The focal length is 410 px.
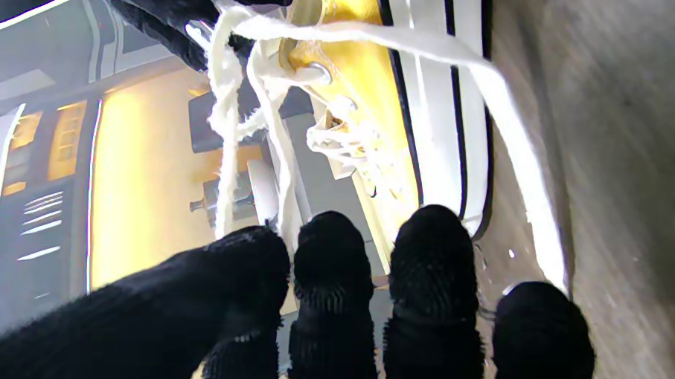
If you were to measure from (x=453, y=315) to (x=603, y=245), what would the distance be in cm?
6.3

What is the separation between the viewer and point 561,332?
0.084 m

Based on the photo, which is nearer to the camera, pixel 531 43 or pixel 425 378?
pixel 425 378

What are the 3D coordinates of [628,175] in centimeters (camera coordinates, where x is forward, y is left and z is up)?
(10.3, -7.4, 0.3)

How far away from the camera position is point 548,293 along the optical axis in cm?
9.1

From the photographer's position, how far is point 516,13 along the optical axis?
13.5cm

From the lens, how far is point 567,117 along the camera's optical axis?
0.404 feet

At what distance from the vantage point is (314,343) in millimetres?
98

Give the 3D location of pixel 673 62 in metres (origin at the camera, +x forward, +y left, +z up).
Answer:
(0.082, -0.067, 0.025)

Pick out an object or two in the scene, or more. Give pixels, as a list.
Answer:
- lace [397, 36]

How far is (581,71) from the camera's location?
0.365 feet

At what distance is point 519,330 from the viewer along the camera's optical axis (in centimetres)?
8.7

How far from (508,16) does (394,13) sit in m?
0.038

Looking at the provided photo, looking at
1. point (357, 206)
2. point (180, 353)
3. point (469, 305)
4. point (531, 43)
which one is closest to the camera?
point (180, 353)

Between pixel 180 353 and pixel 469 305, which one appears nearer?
pixel 180 353

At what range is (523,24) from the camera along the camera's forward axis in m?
0.133

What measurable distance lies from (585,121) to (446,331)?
0.073 meters
